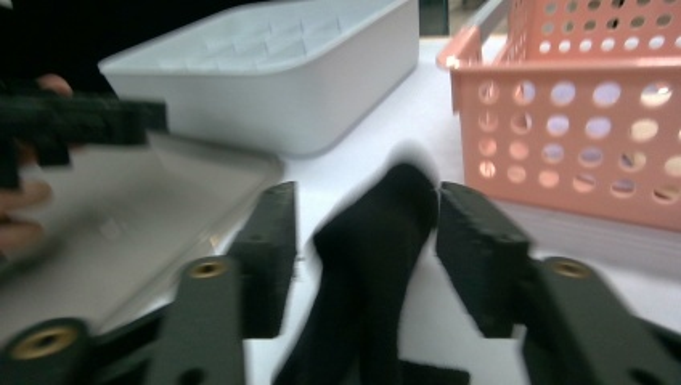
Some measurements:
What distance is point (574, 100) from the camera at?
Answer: about 5.8 inches
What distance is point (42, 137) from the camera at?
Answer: about 6.9 inches
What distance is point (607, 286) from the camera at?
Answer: about 2.5 inches
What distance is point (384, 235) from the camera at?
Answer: about 4.2 inches
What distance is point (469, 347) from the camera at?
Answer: about 5.6 inches
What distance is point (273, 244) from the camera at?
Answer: about 2.8 inches
